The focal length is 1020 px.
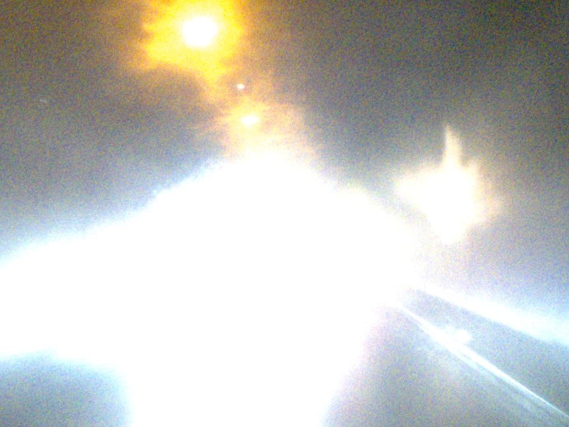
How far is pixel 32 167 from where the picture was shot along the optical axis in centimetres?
2367

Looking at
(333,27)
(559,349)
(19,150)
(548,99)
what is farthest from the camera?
(19,150)

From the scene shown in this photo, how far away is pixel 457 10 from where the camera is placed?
15653 millimetres

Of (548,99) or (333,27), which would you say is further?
(333,27)

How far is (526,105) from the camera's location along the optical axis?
17.1 metres

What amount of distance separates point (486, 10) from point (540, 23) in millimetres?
1161

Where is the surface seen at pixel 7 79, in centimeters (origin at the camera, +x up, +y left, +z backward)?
(245, 531, -2026)

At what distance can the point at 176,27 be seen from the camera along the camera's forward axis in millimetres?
16337

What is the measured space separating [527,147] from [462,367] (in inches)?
212

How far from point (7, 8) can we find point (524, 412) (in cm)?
988

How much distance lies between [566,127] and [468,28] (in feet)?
8.73

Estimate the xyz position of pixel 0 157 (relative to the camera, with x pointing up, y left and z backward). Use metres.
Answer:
(1.09, 5.77, -21.39)

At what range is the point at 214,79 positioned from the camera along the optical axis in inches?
868

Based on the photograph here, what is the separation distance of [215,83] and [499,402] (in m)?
13.0

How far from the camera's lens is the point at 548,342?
15.6m

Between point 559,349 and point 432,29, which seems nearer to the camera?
point 559,349

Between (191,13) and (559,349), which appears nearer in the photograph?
(559,349)

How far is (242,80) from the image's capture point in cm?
2186

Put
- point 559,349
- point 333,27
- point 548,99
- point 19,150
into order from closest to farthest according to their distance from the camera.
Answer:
point 559,349 < point 548,99 < point 333,27 < point 19,150

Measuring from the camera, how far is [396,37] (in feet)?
57.6

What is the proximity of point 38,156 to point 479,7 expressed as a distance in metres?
12.2

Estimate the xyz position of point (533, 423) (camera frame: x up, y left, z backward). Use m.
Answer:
(-1.85, -2.30, -9.29)

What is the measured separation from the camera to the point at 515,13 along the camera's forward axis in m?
15.4
